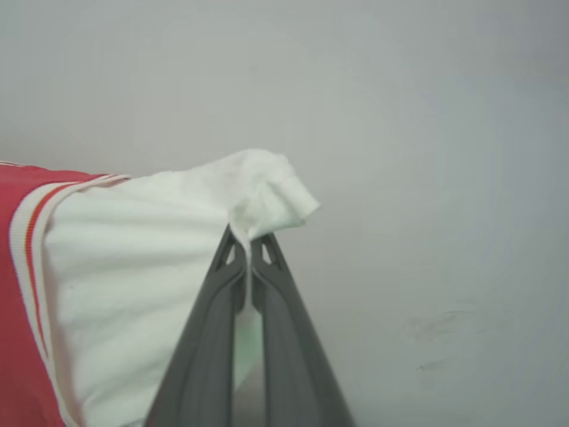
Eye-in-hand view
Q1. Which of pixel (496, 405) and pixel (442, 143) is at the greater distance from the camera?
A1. Looks like pixel (496, 405).

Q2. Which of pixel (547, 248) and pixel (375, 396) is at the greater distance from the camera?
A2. Looks like pixel (375, 396).

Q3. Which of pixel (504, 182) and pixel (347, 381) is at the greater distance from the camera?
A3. Looks like pixel (347, 381).

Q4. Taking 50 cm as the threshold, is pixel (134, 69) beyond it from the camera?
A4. No

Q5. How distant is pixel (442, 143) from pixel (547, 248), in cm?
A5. About 23.3 cm, straight-line.

